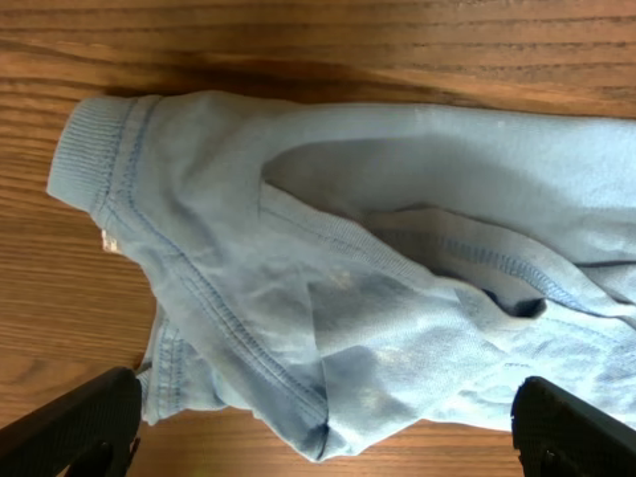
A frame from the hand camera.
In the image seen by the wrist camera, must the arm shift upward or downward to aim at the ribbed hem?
up
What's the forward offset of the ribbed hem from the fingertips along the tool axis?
3 inches
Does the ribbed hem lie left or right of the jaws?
left
